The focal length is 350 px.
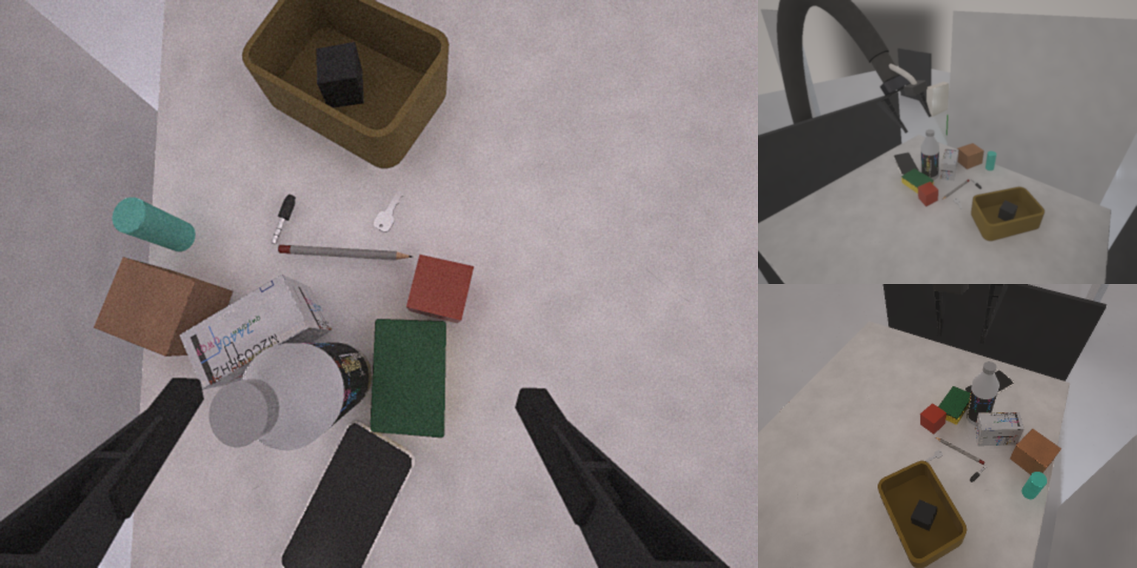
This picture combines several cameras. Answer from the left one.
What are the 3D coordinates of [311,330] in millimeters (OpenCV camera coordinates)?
(-59, 41, 303)

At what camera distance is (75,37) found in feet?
5.329

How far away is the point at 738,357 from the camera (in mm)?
300

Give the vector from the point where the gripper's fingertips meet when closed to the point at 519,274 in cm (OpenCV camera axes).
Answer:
(14.1, -4.2, 23.6)

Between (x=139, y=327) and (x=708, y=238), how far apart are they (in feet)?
1.725

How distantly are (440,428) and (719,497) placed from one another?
234 mm

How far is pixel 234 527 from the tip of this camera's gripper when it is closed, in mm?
343

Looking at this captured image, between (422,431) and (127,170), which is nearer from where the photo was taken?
(422,431)

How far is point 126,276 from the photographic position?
0.328m

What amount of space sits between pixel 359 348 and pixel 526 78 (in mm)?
333

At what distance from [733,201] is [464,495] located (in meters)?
0.366

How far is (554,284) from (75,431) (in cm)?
75.3

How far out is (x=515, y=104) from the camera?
14.43 inches

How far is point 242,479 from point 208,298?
183 mm

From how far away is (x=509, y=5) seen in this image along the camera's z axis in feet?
1.265

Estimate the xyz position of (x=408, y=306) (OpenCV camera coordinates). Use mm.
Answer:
(26, 20, 301)

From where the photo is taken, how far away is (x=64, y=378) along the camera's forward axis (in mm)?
566

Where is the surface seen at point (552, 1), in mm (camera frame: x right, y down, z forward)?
(188, -308, 379)

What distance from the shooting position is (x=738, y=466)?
288 millimetres

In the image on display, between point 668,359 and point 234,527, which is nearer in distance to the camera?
point 668,359

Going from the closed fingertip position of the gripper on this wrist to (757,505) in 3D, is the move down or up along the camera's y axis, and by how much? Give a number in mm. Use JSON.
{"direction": "down", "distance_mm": 147}

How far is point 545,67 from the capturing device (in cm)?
36.8

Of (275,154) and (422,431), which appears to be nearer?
(422,431)

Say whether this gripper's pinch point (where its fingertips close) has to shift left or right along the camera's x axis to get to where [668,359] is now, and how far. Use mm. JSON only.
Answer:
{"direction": "right", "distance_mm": 261}

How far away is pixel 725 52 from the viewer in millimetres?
343
